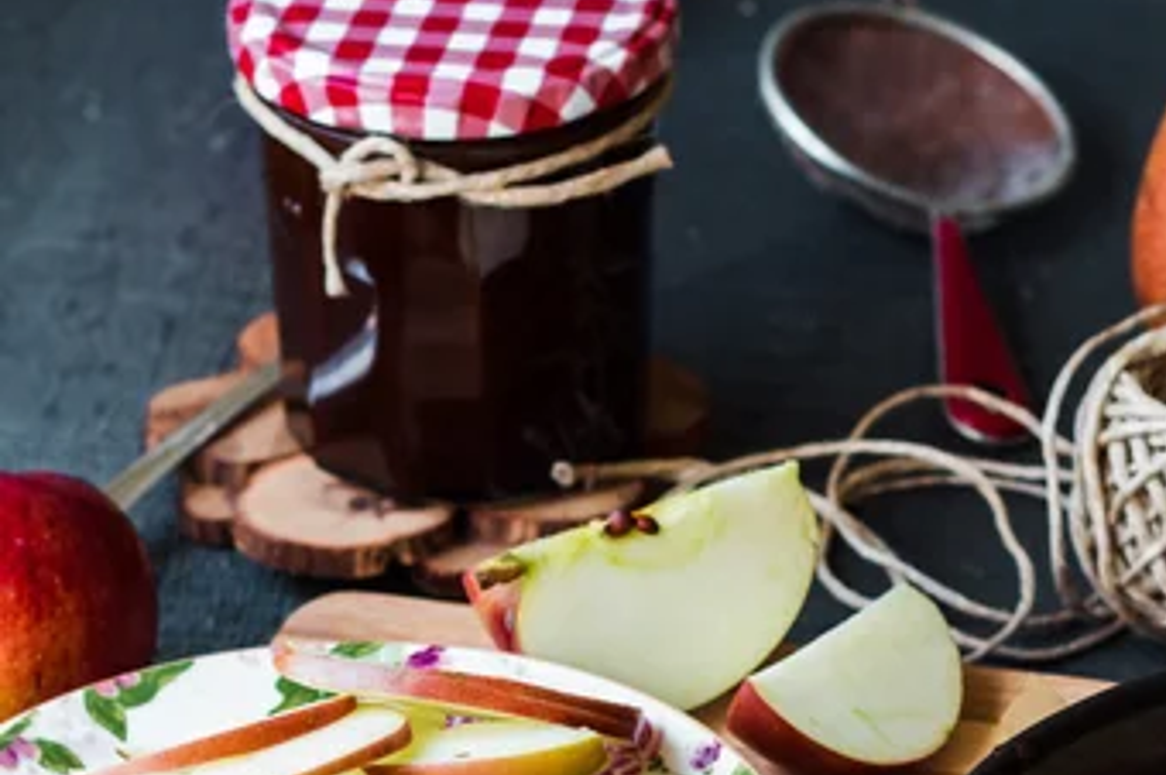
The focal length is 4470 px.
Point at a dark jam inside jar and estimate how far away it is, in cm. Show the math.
Pixel: (464, 324)
Edges: (282, 330), (646, 317)
Span in the image = sqrt((646 - 282)**2 + (330 - 317)**2) = 364 px
Actual span ~ 7.5 cm
Distance = focal length * actual span / span in the image = 4470 * 7.5 / 364 = 92.1 cm
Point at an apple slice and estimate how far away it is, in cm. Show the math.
Pixel: (454, 690)
Edges: (272, 660), (643, 721)
Span in the image = sqrt((643 - 272)**2 + (721 - 660)**2) = 376 px
Actual span ~ 6.8 cm
Distance = focal length * actual span / span in the image = 4470 * 6.8 / 376 = 80.8 cm
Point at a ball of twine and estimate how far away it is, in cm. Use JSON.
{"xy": [1119, 492], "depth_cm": 89.7}
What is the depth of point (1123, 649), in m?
0.93
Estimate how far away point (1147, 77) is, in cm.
113.6
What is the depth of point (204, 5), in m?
1.18
